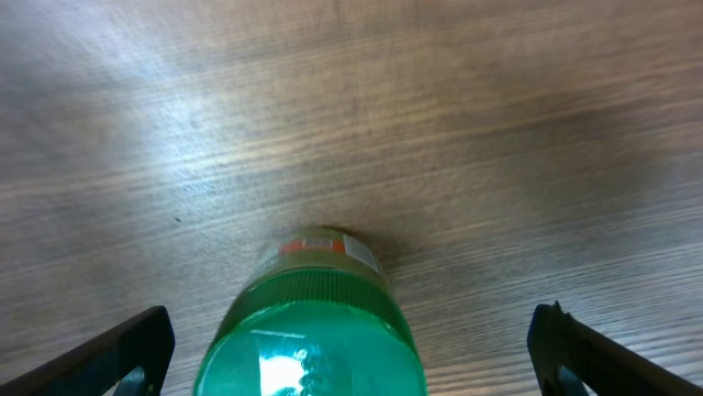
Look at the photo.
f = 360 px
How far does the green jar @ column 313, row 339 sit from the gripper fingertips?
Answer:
Roughly 0.4 in.
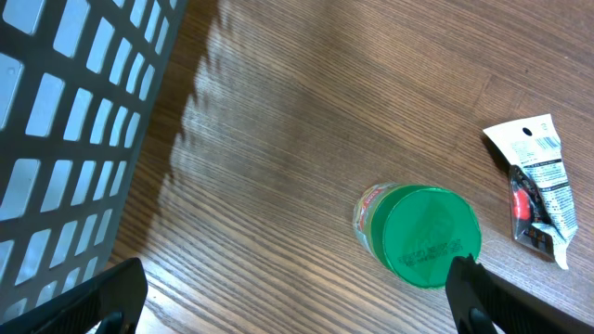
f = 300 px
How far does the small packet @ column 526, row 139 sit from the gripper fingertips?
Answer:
Roughly 10.8 in.
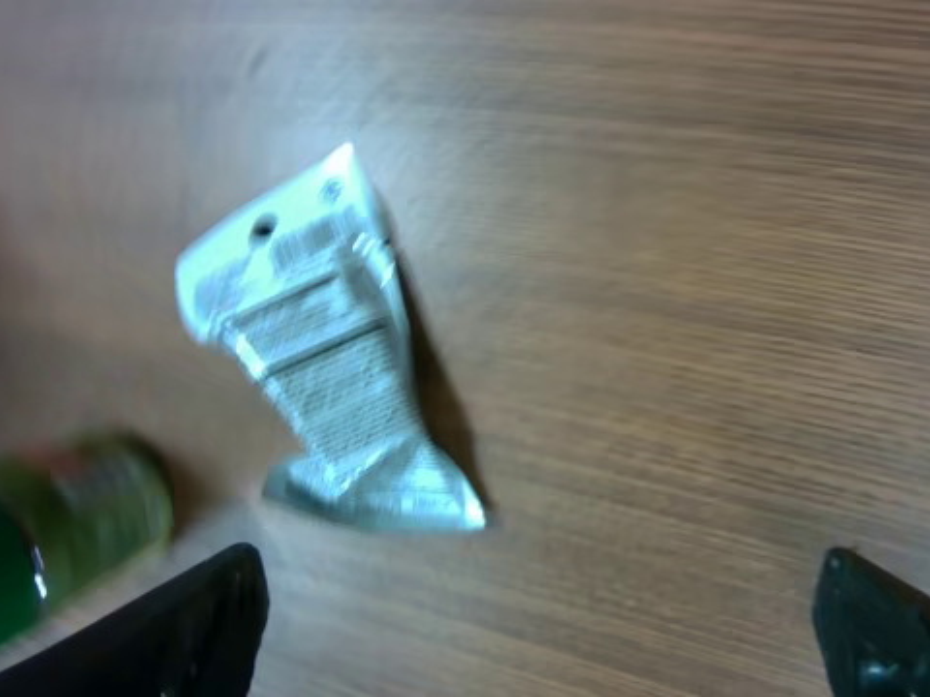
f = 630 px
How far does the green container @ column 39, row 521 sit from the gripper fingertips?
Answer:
Roughly 8.2 in.
